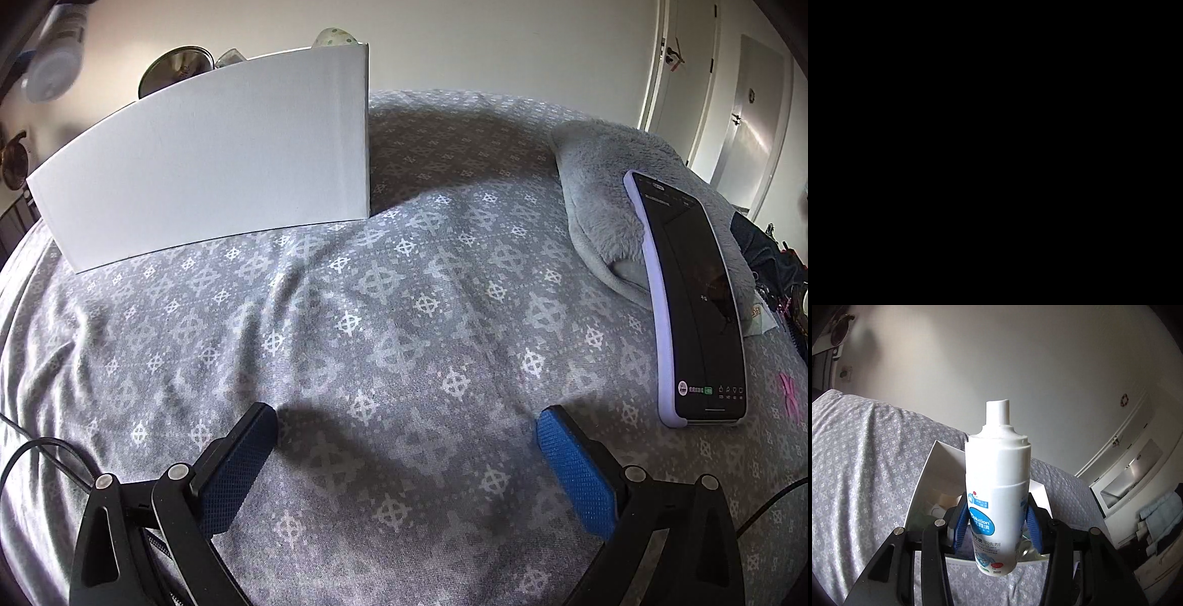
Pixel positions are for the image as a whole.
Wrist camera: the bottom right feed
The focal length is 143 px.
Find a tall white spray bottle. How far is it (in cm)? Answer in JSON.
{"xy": [997, 476], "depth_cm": 8.3}
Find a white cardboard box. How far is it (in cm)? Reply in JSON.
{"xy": [923, 474], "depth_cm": 20.8}
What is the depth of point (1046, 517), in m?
0.084
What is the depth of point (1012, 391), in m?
1.002
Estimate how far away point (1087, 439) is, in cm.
146.7
